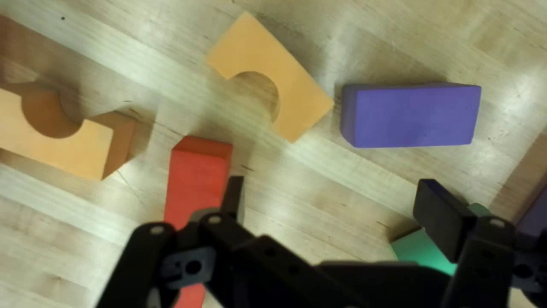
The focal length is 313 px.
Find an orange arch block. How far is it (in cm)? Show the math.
Pixel: (286, 73)
Opposite edges: (224, 34), (314, 123)
Size in pixels = √((314 − 224)² + (123 − 34)²) = 127 px
True size ≈ 7.4 cm
Distance = focal length × true size / size in pixels = 313 × 7.4 / 127 = 18.2 cm
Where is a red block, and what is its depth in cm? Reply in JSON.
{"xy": [196, 183], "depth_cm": 20.4}
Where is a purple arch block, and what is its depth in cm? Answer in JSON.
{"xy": [415, 115], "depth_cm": 19.2}
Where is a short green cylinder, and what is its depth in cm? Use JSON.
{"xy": [422, 250], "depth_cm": 22.9}
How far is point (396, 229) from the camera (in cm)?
25.9
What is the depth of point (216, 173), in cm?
20.2
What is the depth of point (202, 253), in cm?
11.0
